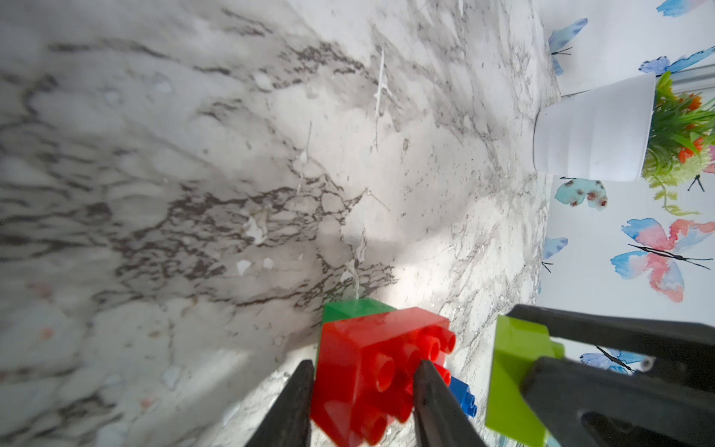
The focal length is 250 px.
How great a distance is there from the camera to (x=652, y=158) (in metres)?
0.313

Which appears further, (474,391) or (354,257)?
(474,391)

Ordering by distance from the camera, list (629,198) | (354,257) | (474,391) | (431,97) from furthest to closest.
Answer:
1. (629,198)
2. (474,391)
3. (431,97)
4. (354,257)

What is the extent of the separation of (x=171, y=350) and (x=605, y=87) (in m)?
0.499

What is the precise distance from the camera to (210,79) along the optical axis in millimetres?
76

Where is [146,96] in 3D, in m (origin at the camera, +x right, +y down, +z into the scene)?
(-0.056, -0.032, 0.066)

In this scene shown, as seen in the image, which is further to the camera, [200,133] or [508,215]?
[508,215]

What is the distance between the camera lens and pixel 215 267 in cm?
8.1

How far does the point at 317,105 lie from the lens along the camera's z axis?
103 mm

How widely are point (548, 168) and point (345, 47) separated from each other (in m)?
0.403

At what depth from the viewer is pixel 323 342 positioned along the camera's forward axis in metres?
0.084

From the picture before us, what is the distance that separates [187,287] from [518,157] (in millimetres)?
374

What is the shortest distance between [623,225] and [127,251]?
30.17 inches

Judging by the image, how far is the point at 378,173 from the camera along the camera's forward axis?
0.437 feet

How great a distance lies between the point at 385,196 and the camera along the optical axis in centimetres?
13.9

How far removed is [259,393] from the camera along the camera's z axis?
96 millimetres

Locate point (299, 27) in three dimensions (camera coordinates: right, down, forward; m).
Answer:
(-0.023, -0.071, 0.095)

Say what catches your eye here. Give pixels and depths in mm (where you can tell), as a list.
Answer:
- long red brick (372, 348): 76 mm
- dark green brick (356, 308)
